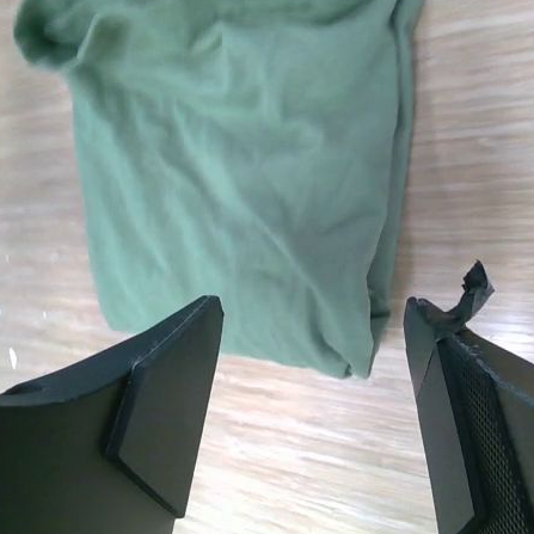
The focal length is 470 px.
[request] what's the side-to-side gap from the fingers to the green cloth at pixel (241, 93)
Use millimeters. Answer in JSON. Positive means right.
[reply] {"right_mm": -33}
[request] distance from camera to the green cloth, in millimeters? Answer in JSON.
[reply] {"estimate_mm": 215}
